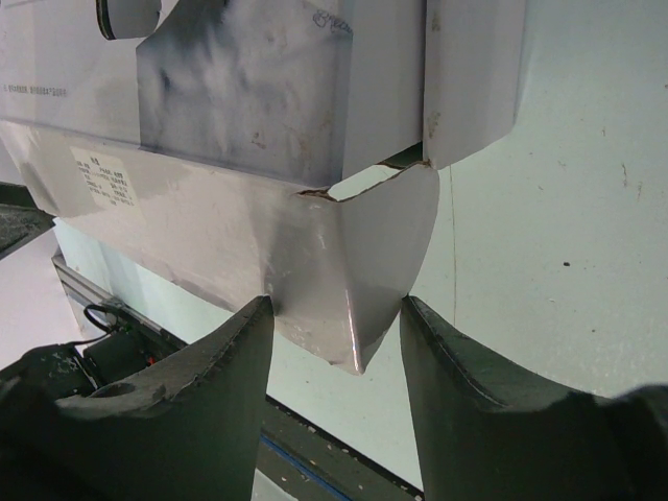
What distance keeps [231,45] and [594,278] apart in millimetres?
154

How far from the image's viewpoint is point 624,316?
17.0 cm

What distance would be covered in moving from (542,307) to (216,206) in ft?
0.467

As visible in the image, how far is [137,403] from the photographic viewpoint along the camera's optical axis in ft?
0.199

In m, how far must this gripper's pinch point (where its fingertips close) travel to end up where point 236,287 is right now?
0.035

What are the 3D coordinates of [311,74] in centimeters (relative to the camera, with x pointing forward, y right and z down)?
(10.2, -0.5, -4.0)

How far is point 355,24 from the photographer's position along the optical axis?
9.8 cm

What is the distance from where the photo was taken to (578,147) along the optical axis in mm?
159

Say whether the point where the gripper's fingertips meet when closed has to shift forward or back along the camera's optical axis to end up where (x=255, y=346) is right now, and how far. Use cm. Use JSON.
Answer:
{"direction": "back", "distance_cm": 3.7}

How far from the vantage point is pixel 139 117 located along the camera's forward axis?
6.06 inches

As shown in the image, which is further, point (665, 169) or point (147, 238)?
point (147, 238)

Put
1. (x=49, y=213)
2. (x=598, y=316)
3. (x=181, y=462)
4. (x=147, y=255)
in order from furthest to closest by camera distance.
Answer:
(x=49, y=213) > (x=147, y=255) > (x=598, y=316) > (x=181, y=462)

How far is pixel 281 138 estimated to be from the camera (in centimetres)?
11.1

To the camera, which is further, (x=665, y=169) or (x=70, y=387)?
(x=70, y=387)

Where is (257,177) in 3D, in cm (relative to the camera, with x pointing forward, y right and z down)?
(11.9, -2.0, -1.9)

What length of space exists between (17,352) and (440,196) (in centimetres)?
82.5

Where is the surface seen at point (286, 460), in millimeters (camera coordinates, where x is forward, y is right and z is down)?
(421, -45, 198)

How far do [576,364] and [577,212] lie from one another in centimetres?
6.9

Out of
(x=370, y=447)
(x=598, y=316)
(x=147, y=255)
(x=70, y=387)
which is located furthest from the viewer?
(x=70, y=387)

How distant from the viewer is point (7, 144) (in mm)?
261

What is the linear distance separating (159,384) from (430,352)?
0.184 feet

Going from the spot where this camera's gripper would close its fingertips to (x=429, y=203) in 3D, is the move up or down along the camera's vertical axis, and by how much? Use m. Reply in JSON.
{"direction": "up", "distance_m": 0.033}

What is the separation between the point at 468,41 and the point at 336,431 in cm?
30.2

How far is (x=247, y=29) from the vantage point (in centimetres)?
11.1

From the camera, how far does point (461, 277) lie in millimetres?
214

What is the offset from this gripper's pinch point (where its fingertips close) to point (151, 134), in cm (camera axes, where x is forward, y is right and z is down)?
(0.1, -6.2, -5.7)

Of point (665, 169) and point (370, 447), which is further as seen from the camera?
point (370, 447)
